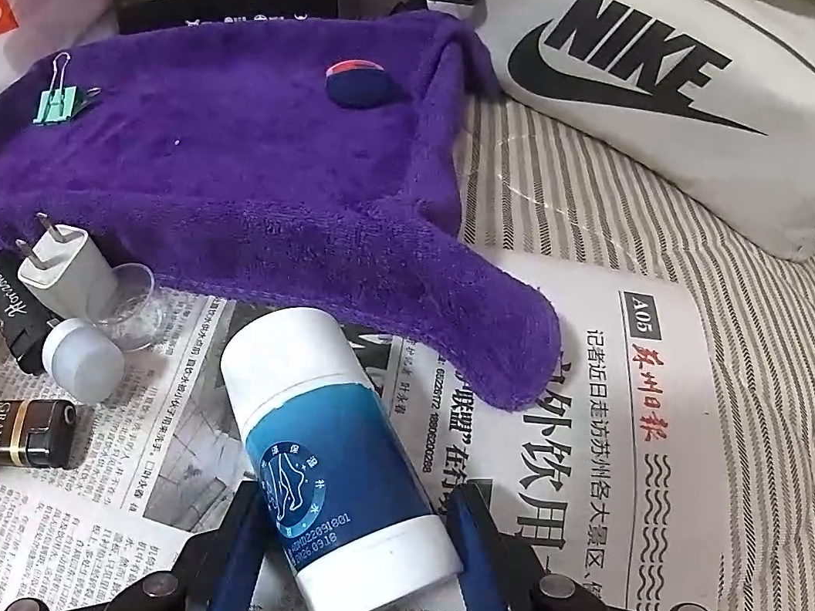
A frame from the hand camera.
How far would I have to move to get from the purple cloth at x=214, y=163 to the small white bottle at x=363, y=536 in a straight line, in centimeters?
18.9
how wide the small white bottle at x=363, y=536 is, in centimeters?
3.1
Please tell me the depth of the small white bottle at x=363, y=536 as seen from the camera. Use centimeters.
8.9
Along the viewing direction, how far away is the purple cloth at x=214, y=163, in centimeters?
20.4
